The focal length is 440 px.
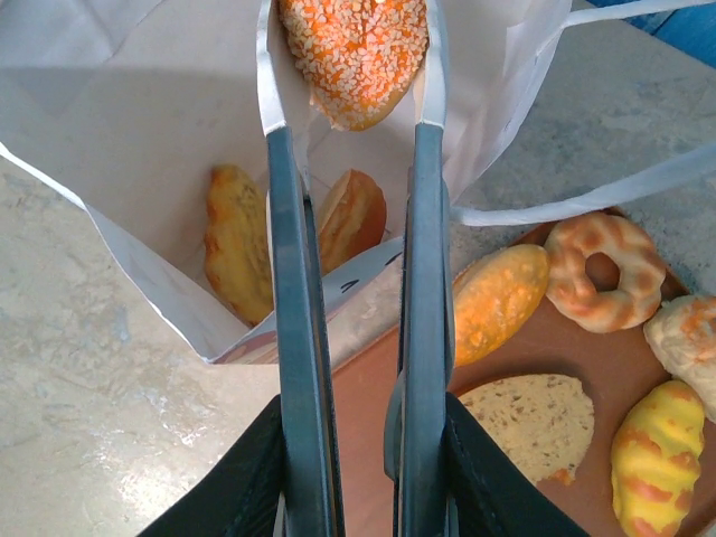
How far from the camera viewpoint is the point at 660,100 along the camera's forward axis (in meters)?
0.43

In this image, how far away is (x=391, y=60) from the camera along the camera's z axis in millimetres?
143

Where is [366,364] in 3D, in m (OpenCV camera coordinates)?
(0.007, 0.081, 0.365)

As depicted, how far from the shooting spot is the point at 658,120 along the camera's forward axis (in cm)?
43.0

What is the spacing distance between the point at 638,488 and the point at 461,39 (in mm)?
339

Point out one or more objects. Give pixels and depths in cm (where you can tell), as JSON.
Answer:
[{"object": "oval roll", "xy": [498, 302], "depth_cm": 32.6}, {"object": "toast slice", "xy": [531, 418], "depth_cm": 33.8}, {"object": "ring pastry", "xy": [604, 269]}, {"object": "round orange bun", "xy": [357, 50], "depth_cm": 14.2}, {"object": "yellow striped roll", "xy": [655, 452], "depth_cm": 32.5}]

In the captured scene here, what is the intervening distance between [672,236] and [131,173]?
0.45m

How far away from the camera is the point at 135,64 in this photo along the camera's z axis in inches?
7.25

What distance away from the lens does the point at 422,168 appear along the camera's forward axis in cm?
10.6

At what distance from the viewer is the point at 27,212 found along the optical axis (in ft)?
1.26

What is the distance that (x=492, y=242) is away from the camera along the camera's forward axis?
396 mm

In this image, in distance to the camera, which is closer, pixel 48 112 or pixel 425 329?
pixel 425 329

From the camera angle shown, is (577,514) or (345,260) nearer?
(345,260)

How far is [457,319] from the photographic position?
0.33 m

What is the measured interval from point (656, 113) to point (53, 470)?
628 millimetres

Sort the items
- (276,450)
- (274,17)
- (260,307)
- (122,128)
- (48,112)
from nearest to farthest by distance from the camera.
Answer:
(276,450) → (274,17) → (48,112) → (122,128) → (260,307)

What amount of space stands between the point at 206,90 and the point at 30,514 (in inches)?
13.71

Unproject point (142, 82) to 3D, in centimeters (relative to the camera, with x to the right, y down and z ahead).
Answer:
(-9.5, -8.1, 19.2)
